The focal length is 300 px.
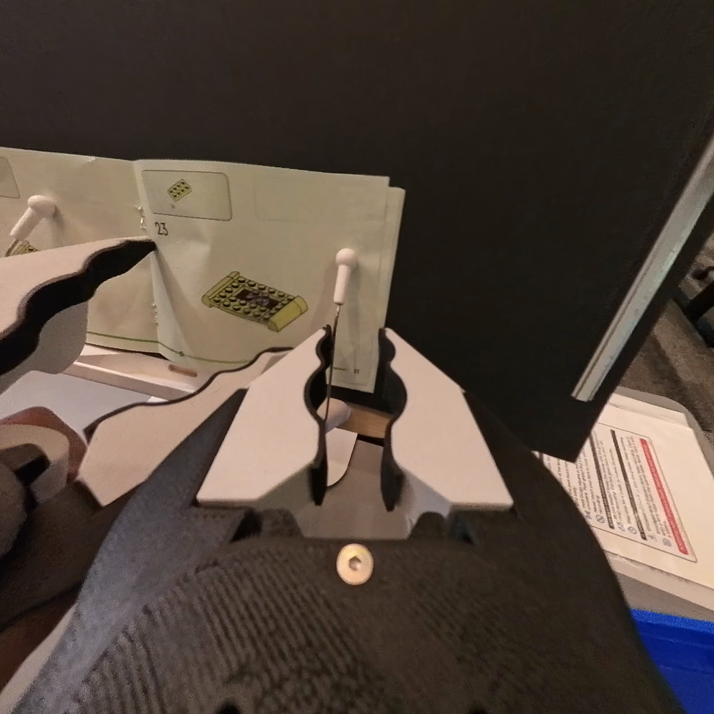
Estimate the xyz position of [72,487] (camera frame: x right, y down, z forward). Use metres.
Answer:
(-0.081, 0.037, 0.085)

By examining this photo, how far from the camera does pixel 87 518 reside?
8.3cm

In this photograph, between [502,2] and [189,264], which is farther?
[189,264]

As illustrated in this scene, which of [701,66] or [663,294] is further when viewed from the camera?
[663,294]

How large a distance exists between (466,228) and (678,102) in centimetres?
6.8

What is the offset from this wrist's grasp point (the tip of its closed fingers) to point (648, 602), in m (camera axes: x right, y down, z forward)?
(0.231, 0.210, 0.085)

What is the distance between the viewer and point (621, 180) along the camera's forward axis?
0.103 metres

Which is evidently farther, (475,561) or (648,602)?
(648,602)

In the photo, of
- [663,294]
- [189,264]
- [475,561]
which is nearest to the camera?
[475,561]

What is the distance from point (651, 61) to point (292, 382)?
14.8cm

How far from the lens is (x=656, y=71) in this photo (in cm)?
9.1

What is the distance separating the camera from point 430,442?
0.250 ft

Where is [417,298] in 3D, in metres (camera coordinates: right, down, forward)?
(0.028, -0.027, 0.137)

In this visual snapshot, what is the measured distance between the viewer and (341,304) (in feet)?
0.451

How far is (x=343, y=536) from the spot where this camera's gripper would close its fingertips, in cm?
19.6

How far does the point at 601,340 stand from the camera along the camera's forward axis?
0.418 ft

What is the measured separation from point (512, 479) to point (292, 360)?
7.5 centimetres

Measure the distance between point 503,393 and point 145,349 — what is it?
0.674 ft

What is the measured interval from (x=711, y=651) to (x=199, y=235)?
1.171 feet

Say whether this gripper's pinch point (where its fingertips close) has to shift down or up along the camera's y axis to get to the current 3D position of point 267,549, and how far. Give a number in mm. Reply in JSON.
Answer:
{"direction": "down", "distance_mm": 48}

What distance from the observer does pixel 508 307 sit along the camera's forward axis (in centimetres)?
12.9

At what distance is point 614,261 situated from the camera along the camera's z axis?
0.372 ft

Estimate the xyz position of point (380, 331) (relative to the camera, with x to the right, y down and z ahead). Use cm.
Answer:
(1.0, -1.1, 13.1)

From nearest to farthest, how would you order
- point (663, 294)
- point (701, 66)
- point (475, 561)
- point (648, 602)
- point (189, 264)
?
point (475, 561) < point (701, 66) < point (663, 294) < point (189, 264) < point (648, 602)

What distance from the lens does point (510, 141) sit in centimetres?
10.6

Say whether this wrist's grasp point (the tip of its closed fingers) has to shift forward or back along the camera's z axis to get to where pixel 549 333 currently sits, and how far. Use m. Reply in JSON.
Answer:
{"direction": "back", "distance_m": 0.023}

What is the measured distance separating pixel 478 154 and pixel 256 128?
0.300 ft
